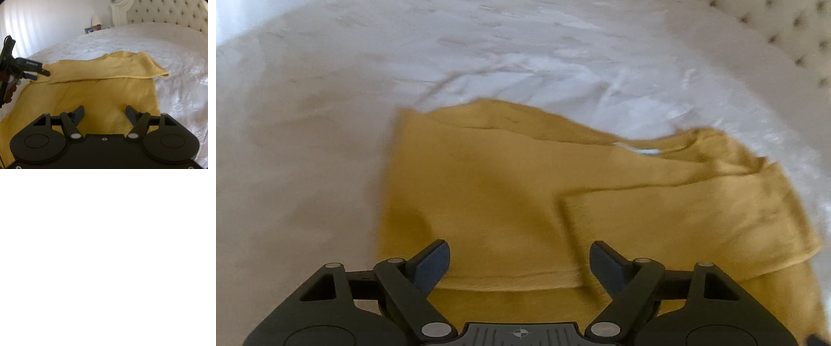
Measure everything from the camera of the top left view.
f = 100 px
**So how far away from us is the white bedspread at pixel (169,45) in this picture? In cm, please. Answer in JSON.**
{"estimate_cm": 41.5}

**please estimate depth for the spot at (173,43)
In cm, please. Answer in JSON.**
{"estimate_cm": 43.9}

**For the lamp at pixel (96,20) and the spot at (65,93), whose distance to the camera is larger? Answer in JSON.**
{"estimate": "lamp at pixel (96,20)"}

**Is the distance from the camera to the spot at (24,97) smaller than the distance from the camera to the spot at (89,50)? Answer in JSON.**
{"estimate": true}

**Give the depth of the spot at (128,48) relative to the camera. In cm, please. Answer in JSON.**
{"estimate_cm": 44.4}

**Length of the straight line joining the white bedspread at pixel (169,45) and the spot at (128,48)? In cm, please. Answer in JSON.**
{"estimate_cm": 24.1}

**how far away is the spot at (65,93) from the lamp at pixel (96,20)
In cm, please. Answer in JSON.**
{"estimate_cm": 167.0}

